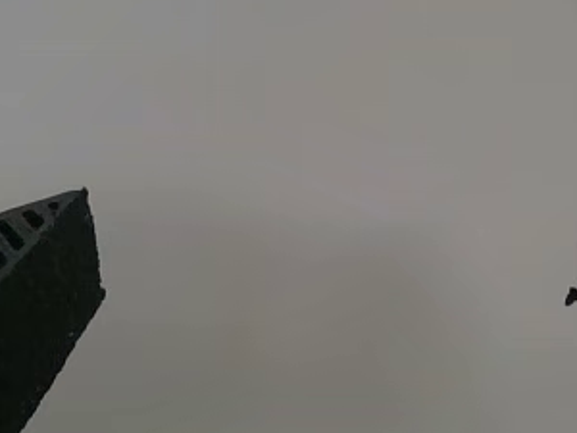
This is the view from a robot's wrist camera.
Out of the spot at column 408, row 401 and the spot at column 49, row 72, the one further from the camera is the spot at column 49, row 72.
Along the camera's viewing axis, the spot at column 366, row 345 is two hundred ninety-three millimetres out.
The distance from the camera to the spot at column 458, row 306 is two hundred ninety-nine millimetres.
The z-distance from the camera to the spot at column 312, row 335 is two hundred ninety-eight millimetres.
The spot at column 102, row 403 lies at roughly two hundred ninety millimetres from the camera.
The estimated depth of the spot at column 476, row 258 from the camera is three hundred twelve millimetres.
